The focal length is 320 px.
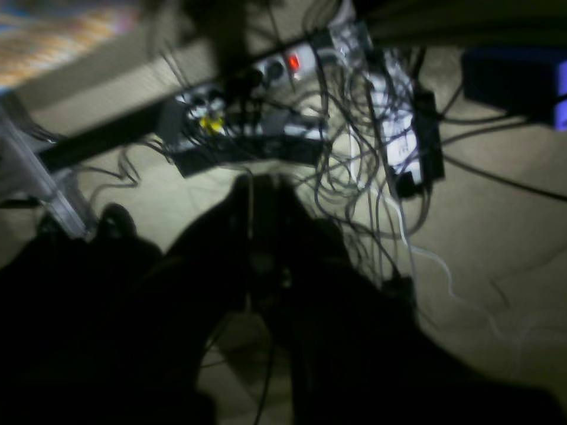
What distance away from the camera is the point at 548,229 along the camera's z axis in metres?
0.610

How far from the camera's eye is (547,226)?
607 millimetres

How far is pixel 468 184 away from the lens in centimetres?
57.7

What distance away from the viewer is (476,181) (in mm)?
575

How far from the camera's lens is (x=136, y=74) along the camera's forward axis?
49.6 centimetres
